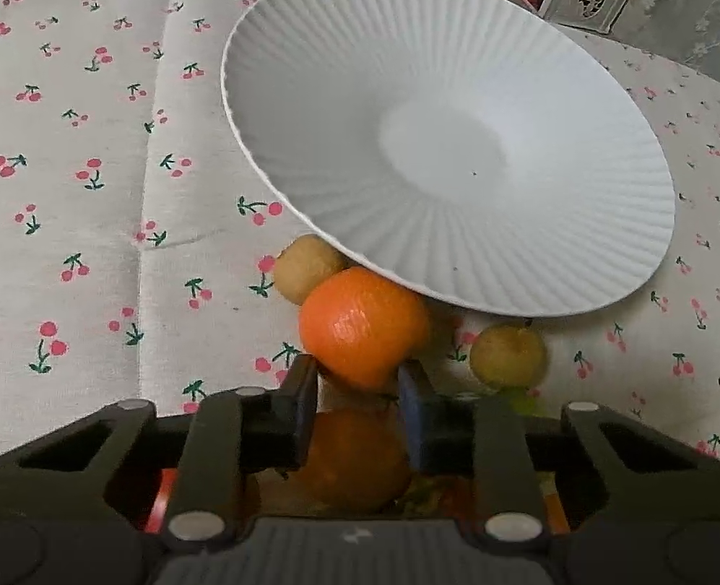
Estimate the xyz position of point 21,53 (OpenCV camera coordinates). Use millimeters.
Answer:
(-175, -118, 215)

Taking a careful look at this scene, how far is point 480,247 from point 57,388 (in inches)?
6.21

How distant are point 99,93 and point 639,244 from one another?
0.811 ft

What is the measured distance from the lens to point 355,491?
145mm

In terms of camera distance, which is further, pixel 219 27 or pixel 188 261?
pixel 219 27

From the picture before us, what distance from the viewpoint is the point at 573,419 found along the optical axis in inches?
3.63

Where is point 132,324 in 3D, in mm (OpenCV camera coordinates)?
(-77, 12, 171)

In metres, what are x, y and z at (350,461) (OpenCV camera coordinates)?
(-0.003, 0.048, 0.147)

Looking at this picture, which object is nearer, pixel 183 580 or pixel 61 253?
pixel 183 580

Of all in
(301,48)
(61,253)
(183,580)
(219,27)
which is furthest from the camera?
(219,27)

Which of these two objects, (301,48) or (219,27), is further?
(219,27)

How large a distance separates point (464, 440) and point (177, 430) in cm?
5.5

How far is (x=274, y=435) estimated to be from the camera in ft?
0.339

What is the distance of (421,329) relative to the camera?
158 mm

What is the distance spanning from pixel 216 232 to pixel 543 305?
0.395ft

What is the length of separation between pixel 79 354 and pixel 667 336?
0.251 m

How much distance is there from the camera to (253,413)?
0.106m

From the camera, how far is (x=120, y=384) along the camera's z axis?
160 mm

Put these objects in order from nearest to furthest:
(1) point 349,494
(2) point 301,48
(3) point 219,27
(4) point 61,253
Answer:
(1) point 349,494 < (4) point 61,253 < (2) point 301,48 < (3) point 219,27

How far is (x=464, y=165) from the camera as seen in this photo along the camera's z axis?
0.786ft

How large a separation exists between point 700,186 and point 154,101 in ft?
1.099

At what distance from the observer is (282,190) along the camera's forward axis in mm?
162

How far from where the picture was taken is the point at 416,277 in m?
0.161
